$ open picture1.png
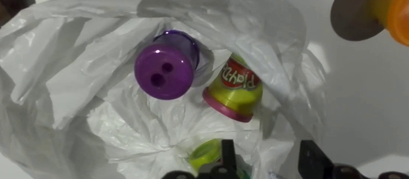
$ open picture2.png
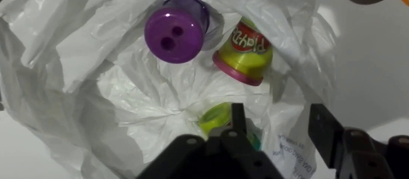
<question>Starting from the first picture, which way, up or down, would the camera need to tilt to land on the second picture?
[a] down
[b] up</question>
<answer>a</answer>
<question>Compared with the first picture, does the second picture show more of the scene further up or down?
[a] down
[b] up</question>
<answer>a</answer>
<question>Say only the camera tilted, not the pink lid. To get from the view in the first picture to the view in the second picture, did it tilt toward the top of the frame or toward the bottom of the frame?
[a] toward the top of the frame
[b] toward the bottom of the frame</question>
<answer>b</answer>
